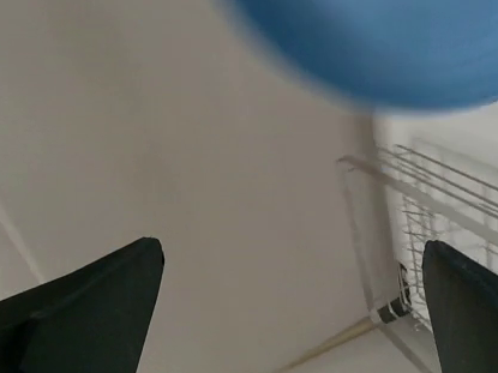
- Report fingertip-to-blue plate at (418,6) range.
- I'd put it at 5.6 inches.
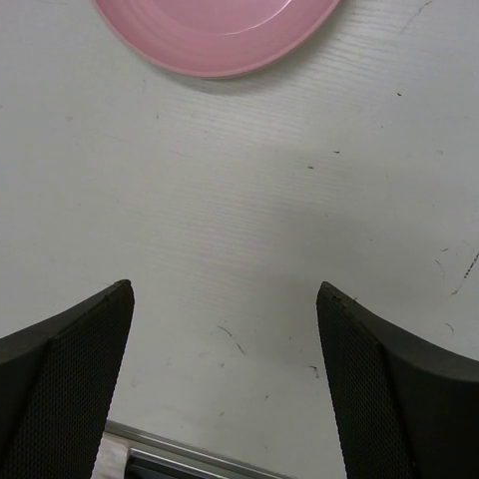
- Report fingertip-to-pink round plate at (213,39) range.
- I'd put it at 8.3 inches.
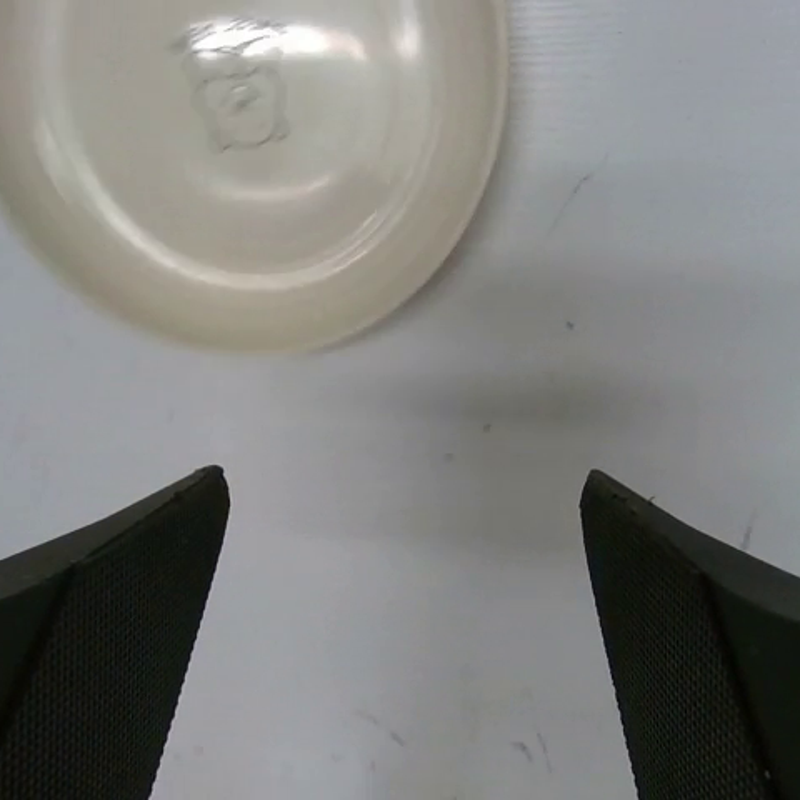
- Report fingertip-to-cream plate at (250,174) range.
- I'd put it at 6.8 inches.
